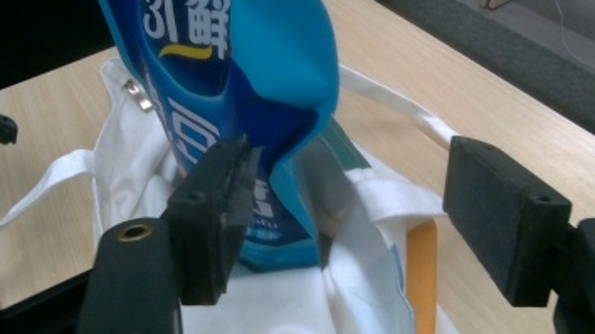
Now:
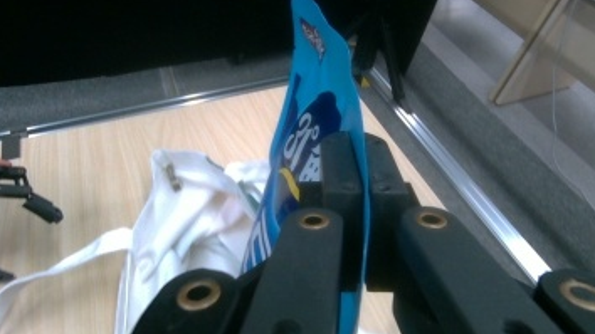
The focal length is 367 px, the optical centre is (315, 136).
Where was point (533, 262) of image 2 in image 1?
hidden
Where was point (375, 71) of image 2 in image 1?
hidden
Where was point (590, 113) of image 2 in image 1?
out of view
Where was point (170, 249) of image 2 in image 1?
[154, 174]
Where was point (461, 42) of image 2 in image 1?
out of view
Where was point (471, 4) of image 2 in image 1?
out of view
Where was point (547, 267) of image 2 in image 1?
hidden
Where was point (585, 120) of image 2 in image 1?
[587, 2]
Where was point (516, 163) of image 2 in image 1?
[527, 61]
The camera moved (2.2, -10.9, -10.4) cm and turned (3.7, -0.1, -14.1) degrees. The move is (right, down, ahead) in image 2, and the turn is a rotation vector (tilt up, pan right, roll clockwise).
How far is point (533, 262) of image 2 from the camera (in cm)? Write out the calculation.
Same point in image 1: hidden, so can't triangulate
Depth ~ 124.2 cm
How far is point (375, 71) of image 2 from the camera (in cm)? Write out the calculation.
Same point in image 1: hidden, so can't triangulate
Depth ~ 182.4 cm
